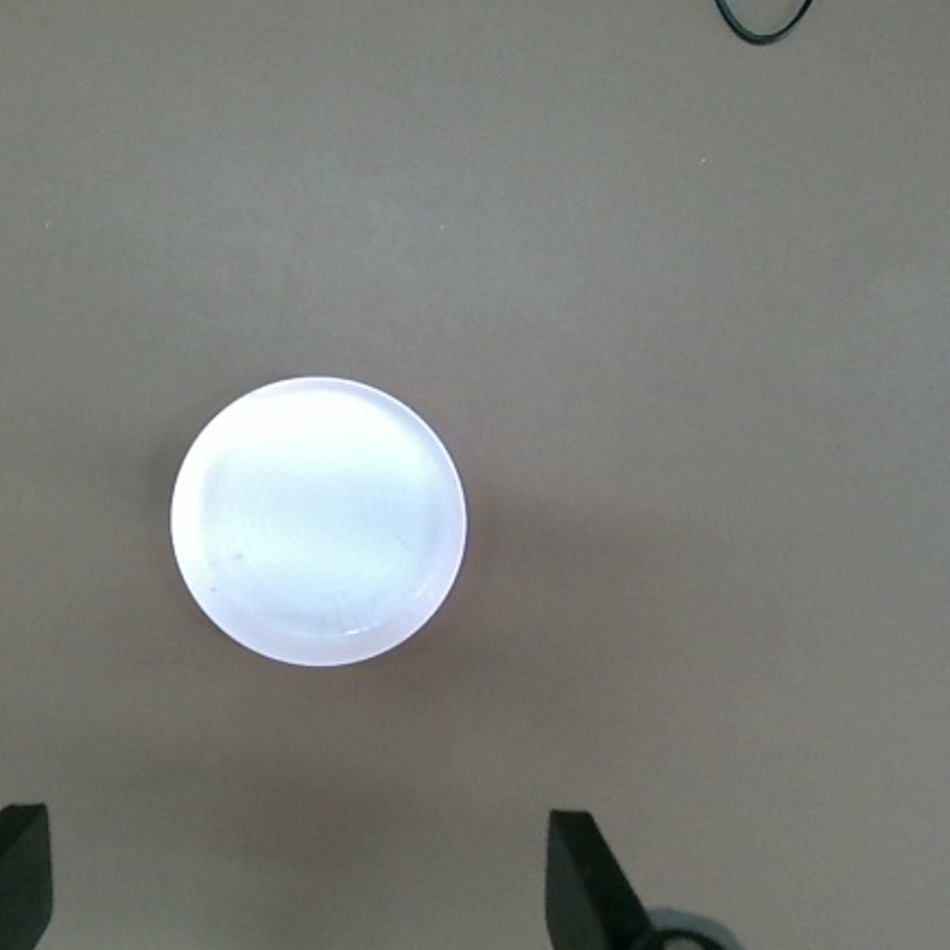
the pink plate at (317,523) along-axis offset from fingertips: 38.8 centimetres
Up or down in image to aim the jaws at the pink plate: up
